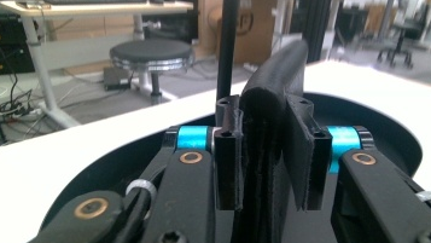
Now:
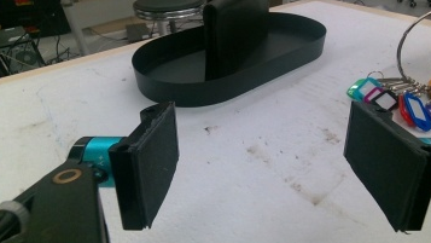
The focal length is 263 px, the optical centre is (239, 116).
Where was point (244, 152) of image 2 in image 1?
out of view
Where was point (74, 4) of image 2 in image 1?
[42, 43]
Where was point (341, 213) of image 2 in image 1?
out of view
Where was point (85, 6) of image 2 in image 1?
[56, 46]
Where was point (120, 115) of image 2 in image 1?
out of view
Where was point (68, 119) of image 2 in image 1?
out of view
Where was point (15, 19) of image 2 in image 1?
out of view
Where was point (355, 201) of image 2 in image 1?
out of view
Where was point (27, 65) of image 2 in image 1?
out of view
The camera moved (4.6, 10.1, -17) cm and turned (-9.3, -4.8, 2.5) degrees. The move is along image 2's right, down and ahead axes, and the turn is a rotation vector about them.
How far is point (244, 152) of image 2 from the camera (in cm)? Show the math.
Match in image 1: out of view, so can't triangulate
Depth ≈ 23.1 cm
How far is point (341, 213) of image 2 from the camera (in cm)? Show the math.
Match in image 1: out of view, so can't triangulate
Depth ≈ 18.1 cm
